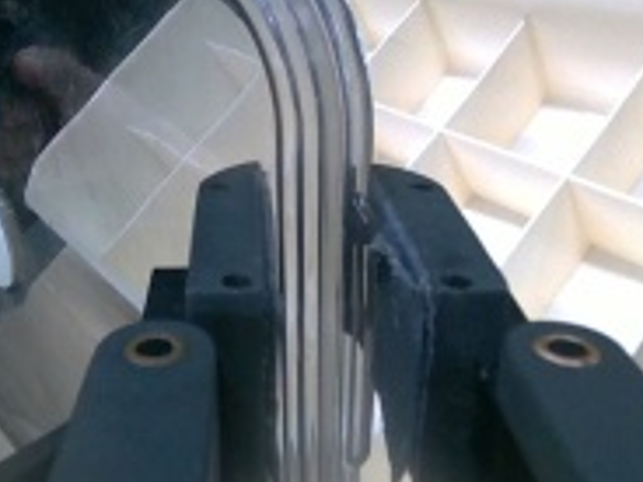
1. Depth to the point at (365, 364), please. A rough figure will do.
103 millimeters.
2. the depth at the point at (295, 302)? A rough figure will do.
97 millimeters.
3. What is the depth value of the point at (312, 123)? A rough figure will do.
93 millimeters.
